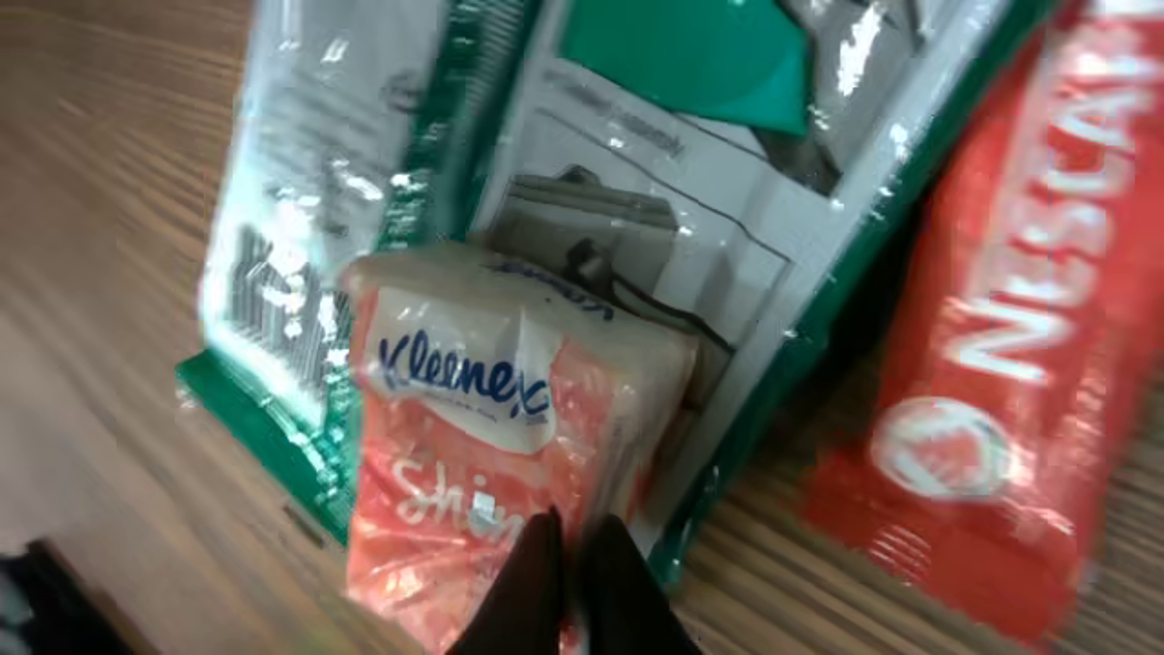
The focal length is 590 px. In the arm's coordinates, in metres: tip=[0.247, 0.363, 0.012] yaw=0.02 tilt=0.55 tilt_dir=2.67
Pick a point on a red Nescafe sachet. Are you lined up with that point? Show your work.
Red Nescafe sachet: pixel (1019, 346)
Going straight down, the gripper lands at: (604, 514)
Gap right in the picture ≈ 0.055 m
Gap up in the picture ≈ 0.037 m
Picture right, in the arm's axes = (cos(yaw), sin(yaw)) = (cos(0.02), sin(0.02)) = (1.000, 0.020)
Picture up, in the arm's axes = (-sin(yaw), cos(yaw)) = (-0.020, 1.000)
Move = gap right × picture right + gap up × picture up = 0.055 × (1.000, 0.020) + 0.037 × (-0.020, 1.000) = (0.054, 0.038) m
Target = tip + move = (0.247, 0.363) + (0.054, 0.038) = (0.301, 0.401) m
Distance to move = √(0.054² + 0.038²) = 0.066 m
Lined up (within 0.02 m)? 0.066 ≥ 0.02, so no
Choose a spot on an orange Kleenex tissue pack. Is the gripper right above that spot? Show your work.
Orange Kleenex tissue pack: pixel (491, 437)
Going straight down, the gripper lands at: (604, 514)
Gap right in the picture ≈ -0.010 m
Gap up in the picture ≈ 0.018 m
Picture right, in the arm's axes = (cos(yaw), sin(yaw)) = (cos(0.02), sin(0.02)) = (1.000, 0.020)
Picture up, in the arm's axes = (-sin(yaw), cos(yaw)) = (-0.020, 1.000)
Move = gap right × picture right + gap up × picture up = -0.010 × (1.000, 0.020) + 0.018 × (-0.020, 1.000) = (-0.010, 0.018) m
Target = tip + move = (0.247, 0.363) + (-0.010, 0.018) = (0.237, 0.381) m
Distance to move = √((-0.010)² + 0.018²) = 0.021 m
Lined up (within 0.02 m)? 0.021 ≥ 0.02, so no
